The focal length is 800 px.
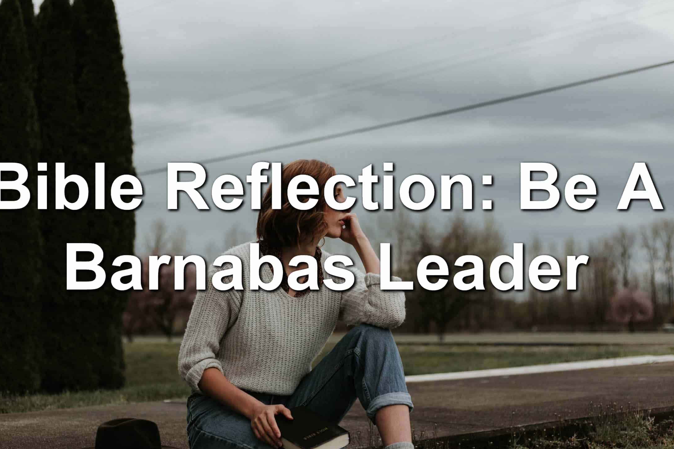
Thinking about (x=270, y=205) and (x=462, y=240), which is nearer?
(x=270, y=205)

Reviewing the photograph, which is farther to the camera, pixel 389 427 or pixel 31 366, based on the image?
pixel 31 366

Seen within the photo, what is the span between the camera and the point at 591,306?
2172 inches

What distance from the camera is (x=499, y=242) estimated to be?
43283 millimetres

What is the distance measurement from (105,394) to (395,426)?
6.08m

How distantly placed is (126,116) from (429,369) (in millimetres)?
5901

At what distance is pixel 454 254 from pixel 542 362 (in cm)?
2322

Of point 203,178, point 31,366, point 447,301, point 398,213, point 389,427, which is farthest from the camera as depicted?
point 398,213

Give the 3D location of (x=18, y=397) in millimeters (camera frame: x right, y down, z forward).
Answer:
(-2897, 1580, 7259)

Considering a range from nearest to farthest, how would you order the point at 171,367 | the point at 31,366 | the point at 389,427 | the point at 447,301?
the point at 389,427, the point at 31,366, the point at 171,367, the point at 447,301

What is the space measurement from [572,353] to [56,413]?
10.7m

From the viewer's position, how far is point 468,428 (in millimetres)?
4156

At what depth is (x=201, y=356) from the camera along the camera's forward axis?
278 centimetres

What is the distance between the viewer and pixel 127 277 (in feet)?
35.1

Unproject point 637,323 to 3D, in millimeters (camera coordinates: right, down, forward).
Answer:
(19190, 6358, 51605)

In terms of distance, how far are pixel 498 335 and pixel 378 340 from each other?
1532 inches

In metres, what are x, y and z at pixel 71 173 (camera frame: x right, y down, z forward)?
(-3.78, -0.73, 11.42)

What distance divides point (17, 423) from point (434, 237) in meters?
33.8

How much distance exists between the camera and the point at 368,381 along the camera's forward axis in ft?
9.26

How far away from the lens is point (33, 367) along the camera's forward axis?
1035cm

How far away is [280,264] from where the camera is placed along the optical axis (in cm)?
296

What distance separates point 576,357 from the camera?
39.9 ft

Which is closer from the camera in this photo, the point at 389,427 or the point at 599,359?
the point at 389,427
